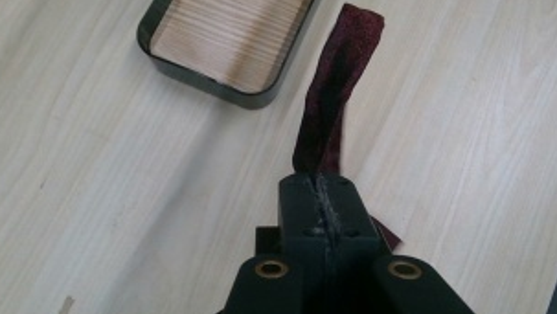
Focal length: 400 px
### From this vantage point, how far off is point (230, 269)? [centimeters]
Approx. 25.9 cm

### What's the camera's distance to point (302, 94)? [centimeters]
Approx. 28.7 cm

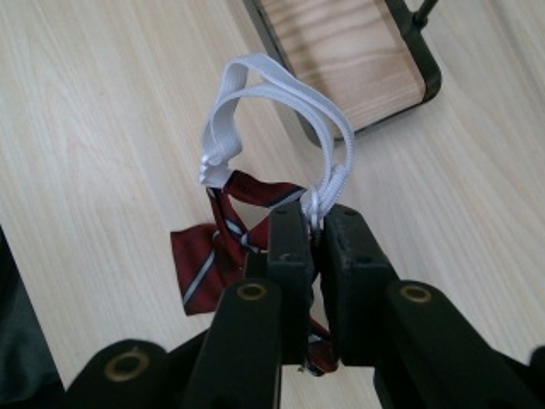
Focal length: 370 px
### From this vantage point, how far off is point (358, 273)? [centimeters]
Approx. 7.4 cm

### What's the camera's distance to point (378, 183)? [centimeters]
Approx. 28.0 cm

